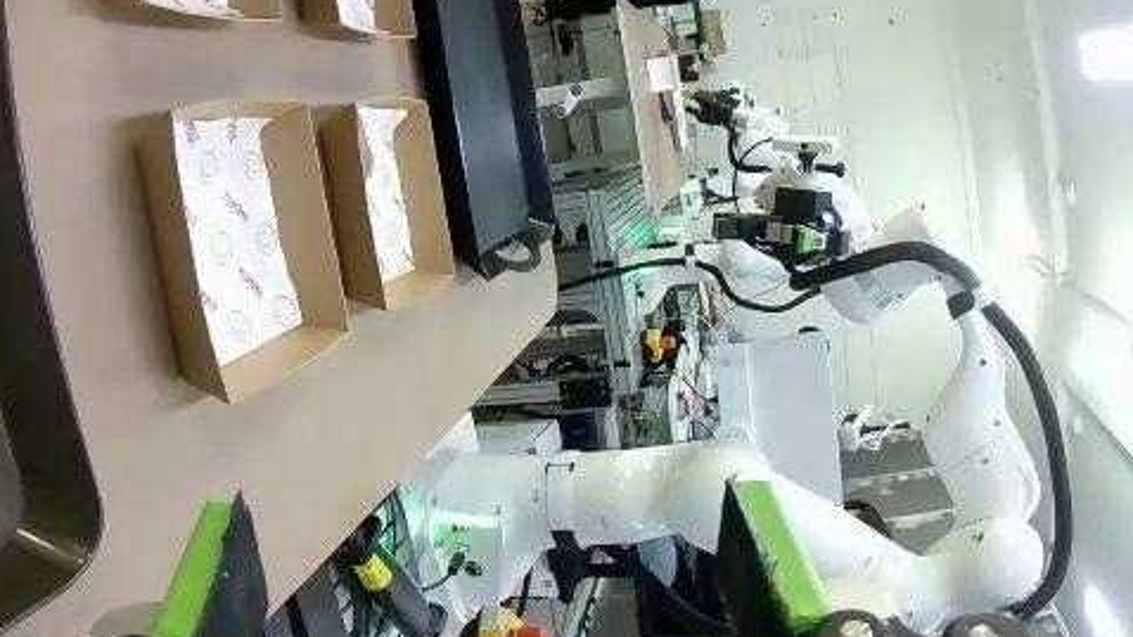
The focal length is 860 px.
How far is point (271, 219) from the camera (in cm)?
50.0
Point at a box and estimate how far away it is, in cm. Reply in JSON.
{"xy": [290, 157], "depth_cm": 50.8}
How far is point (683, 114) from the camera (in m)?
2.973
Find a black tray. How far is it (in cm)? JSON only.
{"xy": [475, 55], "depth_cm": 87.8}
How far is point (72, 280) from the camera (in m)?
0.340
